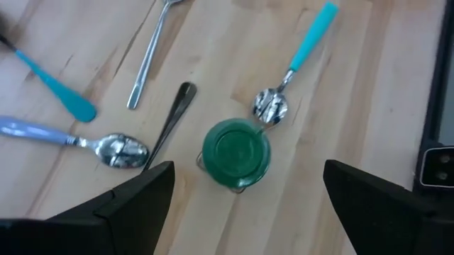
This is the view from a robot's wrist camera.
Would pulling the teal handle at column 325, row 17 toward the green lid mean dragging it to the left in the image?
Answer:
yes
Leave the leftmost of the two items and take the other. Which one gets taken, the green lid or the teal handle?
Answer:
the teal handle
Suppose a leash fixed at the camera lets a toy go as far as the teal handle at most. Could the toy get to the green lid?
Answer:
yes
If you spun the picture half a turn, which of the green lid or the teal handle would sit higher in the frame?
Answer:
the green lid
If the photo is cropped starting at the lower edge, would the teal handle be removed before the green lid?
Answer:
no
